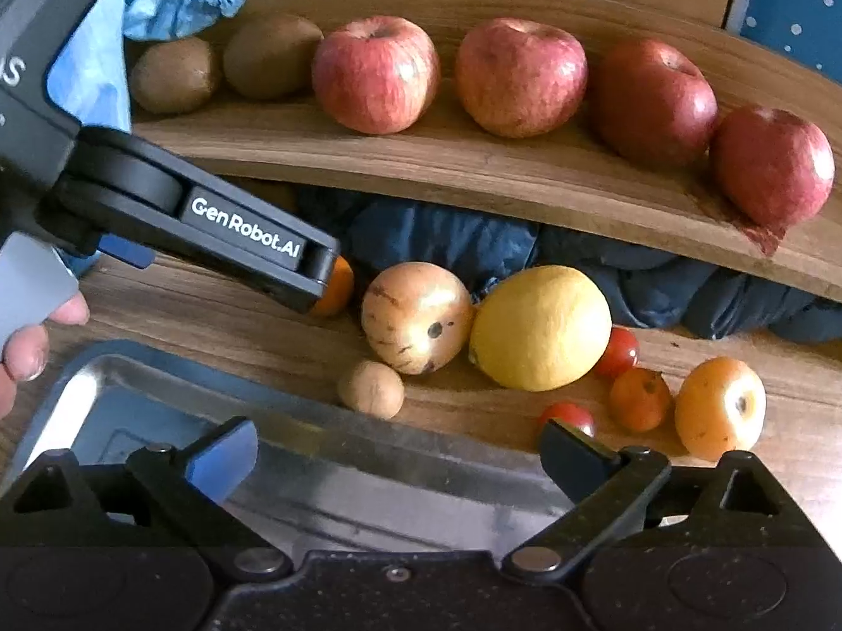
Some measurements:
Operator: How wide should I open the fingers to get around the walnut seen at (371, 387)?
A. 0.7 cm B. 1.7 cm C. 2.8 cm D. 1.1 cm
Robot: C.
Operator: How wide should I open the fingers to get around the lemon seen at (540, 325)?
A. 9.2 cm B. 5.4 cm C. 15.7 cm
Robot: B.
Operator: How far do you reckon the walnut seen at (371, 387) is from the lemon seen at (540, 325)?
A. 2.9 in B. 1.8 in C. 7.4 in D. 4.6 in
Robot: A.
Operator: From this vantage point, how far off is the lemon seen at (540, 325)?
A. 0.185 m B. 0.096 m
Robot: A.
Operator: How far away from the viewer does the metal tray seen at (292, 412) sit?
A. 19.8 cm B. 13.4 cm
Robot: A.
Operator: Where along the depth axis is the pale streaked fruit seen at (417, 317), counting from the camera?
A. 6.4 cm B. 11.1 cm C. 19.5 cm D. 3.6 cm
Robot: C.
